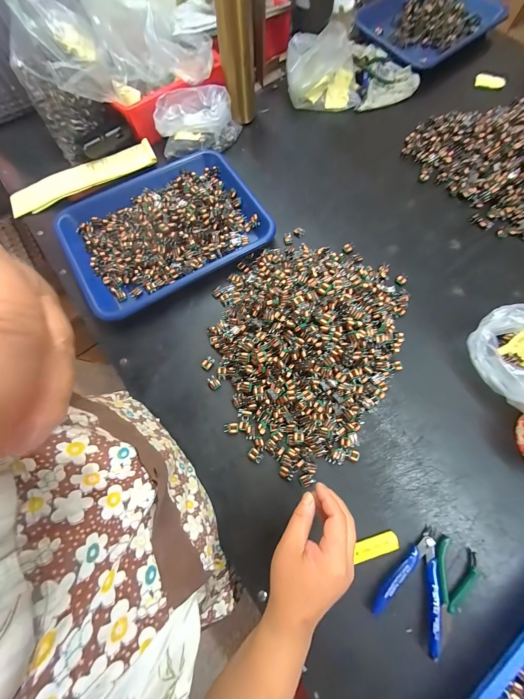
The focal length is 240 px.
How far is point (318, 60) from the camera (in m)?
0.48
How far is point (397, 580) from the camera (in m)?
0.29
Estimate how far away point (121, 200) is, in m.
0.42
